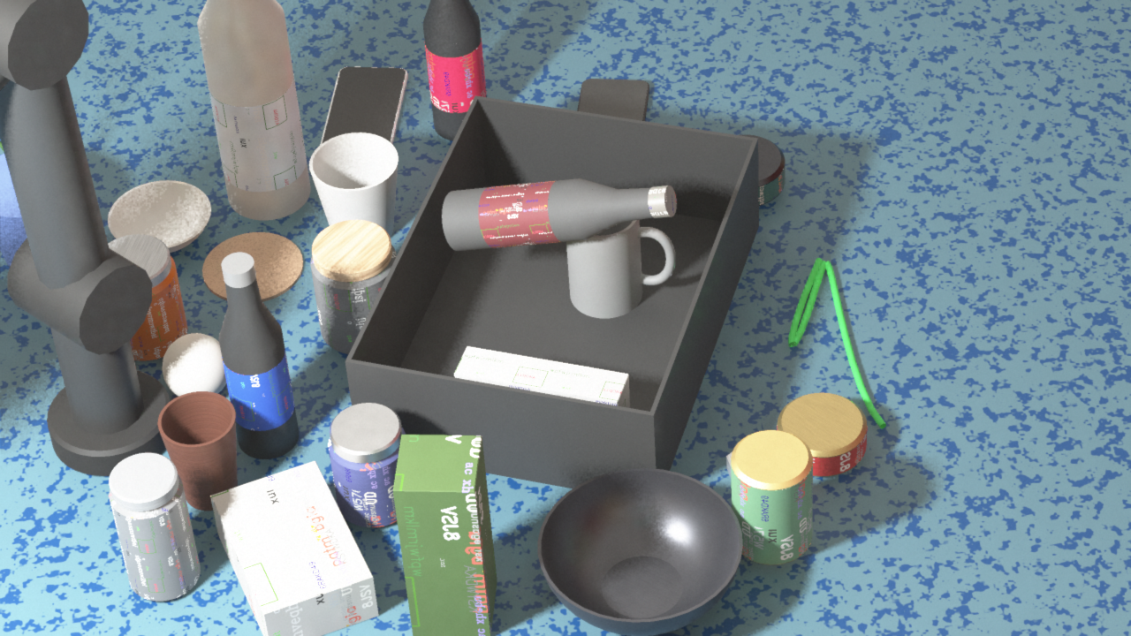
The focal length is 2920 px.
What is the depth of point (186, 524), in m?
2.657
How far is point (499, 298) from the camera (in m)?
2.965
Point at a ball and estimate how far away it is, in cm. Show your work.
Position in the image: (193, 365)
Edges: (162, 366), (221, 362)
Apparent size = sqrt((221 - 162)^2 + (366 - 362)^2) = 59 px
True size ≈ 5.8 cm
Distance from the camera = focal length * true size / apparent size = 2920 * 5.8 / 59 = 287.1 cm
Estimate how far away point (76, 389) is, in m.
2.773
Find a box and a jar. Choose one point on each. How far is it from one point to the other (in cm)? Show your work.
Box: pixel (294, 554), depth ≈ 265.8 cm
Jar: pixel (348, 277), depth ≈ 284.3 cm
Gap in the image plane ≈ 25.7 cm
Depth gap = 284.3 - 265.8 = 18.5 cm
Distance = sqrt(gap in the image plane^2 + depth gap^2) = sqrt(25.7^2 + 18.5^2) = 31.7 cm
